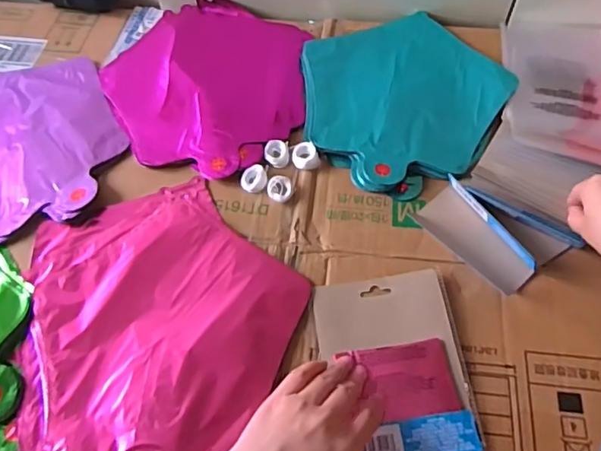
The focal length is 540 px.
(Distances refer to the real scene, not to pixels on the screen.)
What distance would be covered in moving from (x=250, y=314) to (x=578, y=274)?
30.2 centimetres

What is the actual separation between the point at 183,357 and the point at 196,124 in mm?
256

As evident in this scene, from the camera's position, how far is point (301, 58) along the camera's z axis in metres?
0.64

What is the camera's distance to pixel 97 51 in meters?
0.67

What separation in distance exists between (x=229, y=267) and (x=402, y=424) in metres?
0.20

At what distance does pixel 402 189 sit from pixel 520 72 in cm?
22.2

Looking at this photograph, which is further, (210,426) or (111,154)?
(111,154)

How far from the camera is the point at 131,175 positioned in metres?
0.57

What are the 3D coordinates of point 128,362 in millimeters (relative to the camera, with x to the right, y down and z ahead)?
(-148, 115, 471)

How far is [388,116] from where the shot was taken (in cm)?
58.6

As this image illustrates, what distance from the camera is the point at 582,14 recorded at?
639mm

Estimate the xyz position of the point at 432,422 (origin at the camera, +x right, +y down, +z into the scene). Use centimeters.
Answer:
(10.5, 15.5, 44.2)

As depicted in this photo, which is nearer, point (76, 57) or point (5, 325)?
point (5, 325)

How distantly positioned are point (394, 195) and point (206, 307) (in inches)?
8.60

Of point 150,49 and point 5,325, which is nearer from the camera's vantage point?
point 5,325

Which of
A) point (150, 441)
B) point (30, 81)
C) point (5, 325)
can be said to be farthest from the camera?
point (30, 81)

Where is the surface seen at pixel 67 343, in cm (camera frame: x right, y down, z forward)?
(-20.5, 10.2, 48.2)

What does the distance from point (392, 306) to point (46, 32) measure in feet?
1.89

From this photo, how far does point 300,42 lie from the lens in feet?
2.15

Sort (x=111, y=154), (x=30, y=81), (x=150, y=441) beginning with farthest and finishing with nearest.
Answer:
(x=30, y=81)
(x=111, y=154)
(x=150, y=441)

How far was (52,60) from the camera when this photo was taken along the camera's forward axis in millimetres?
666

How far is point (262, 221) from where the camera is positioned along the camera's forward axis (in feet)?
1.77

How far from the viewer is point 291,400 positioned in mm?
405
